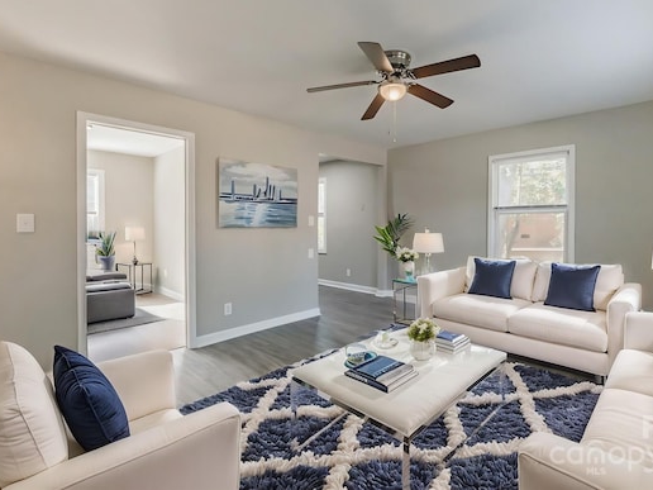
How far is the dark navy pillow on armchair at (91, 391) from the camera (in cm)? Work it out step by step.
Opposite edges: (57, 344), (107, 444)
Physical span ≈ 36.8 cm
Apparent span = √((107 − 57)² + (444 − 344)²) = 112 px
Focal length ≈ 350 px
Depth = focal length × physical span ÷ apparent span = 350 × 36.8 ÷ 112 = 115.0 cm
